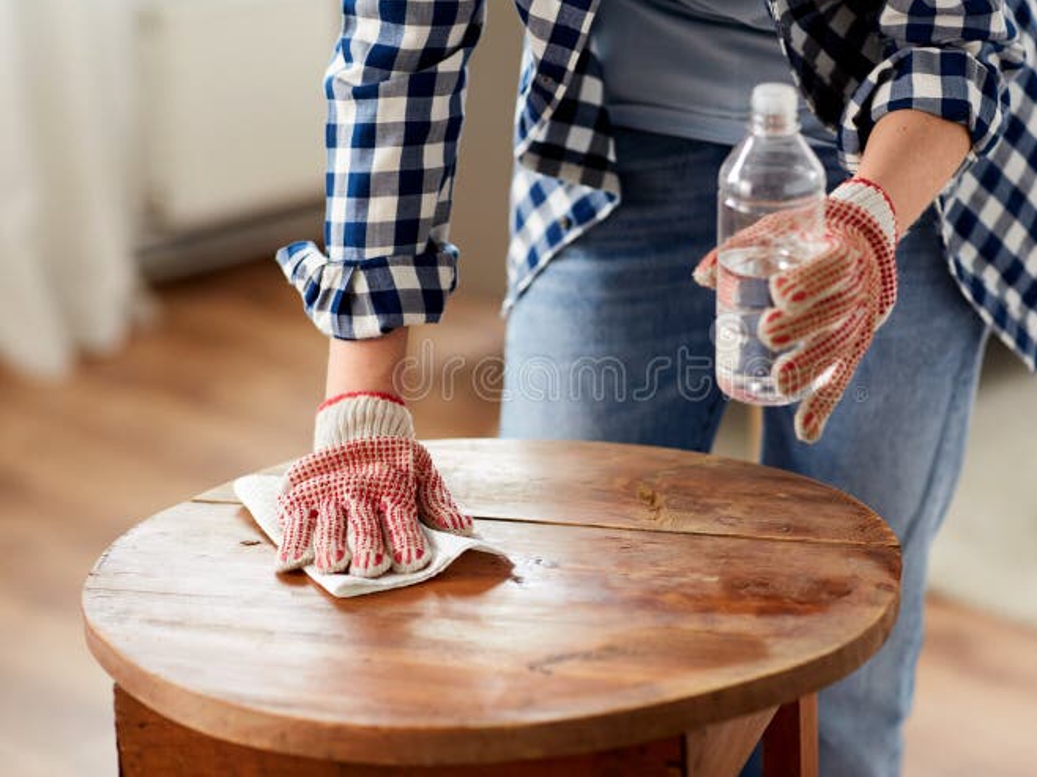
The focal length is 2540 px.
The maximum extent of the shirt cuff at (371, 289) is roughly twelve centimetres.
